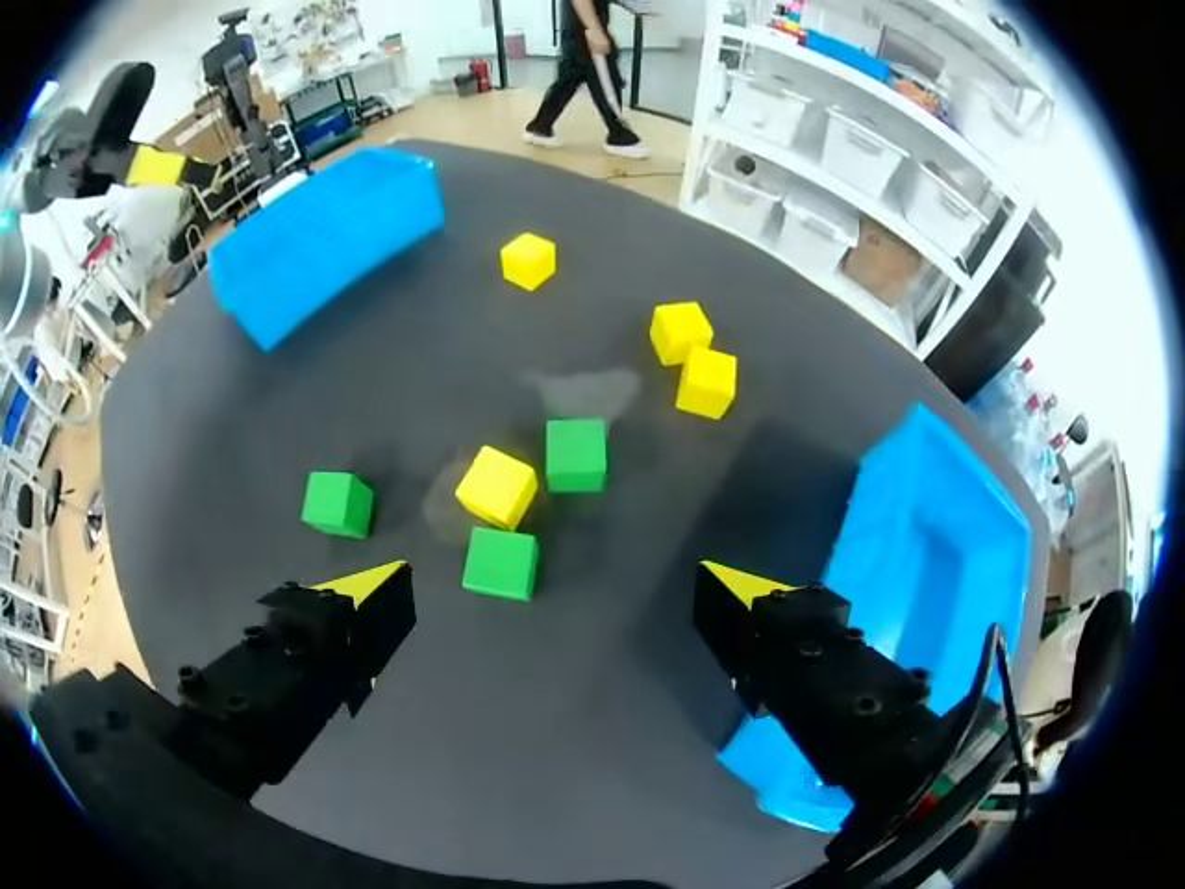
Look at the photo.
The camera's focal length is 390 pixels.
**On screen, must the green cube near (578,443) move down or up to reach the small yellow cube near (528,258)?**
up

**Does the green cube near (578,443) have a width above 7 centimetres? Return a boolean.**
false

